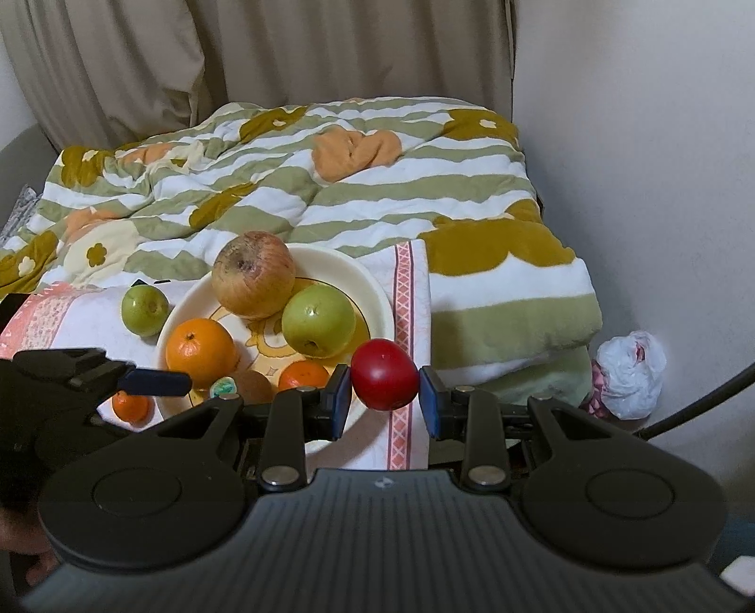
(1) To pick up the green apple @ column 318, row 324, how wide is it across?
A) 11mm
B) 53mm
C) 5mm
D) 25mm
Solution: B
(2) Checking: how far is the red round fruit @ column 383, row 375 from my camera right now?
A) 132mm
B) 258mm
Solution: A
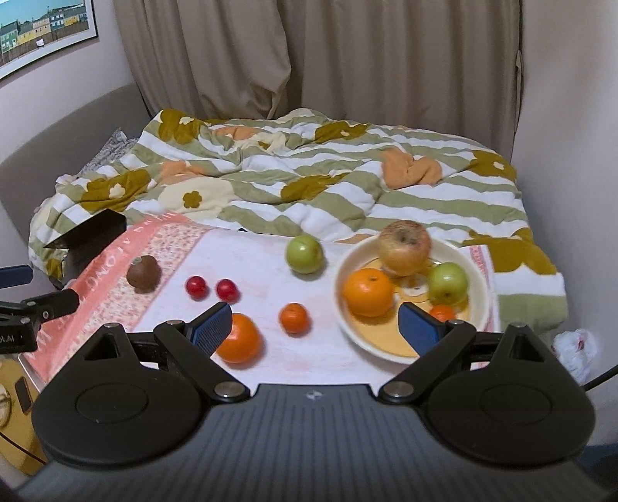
(3) To pick up the large orange @ column 367, row 292, how wide is it across?
A) 59mm
B) 40mm
Solution: A
(4) Checking: how far is the small green apple @ column 303, row 251 from my camera right now?
A) 382mm
B) 731mm
Solution: A
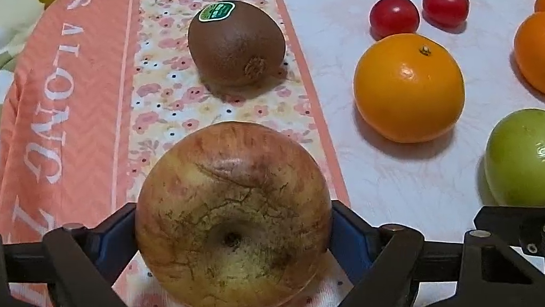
(5) To pick up the red apple @ column 233, row 220, how wide is it across?
A) 37mm
B) 65mm
Solution: B
(6) Checking: how far is the kiwi from my camera right now?
A) 211mm
B) 360mm
C) 615mm
D) 1049mm
Solution: A
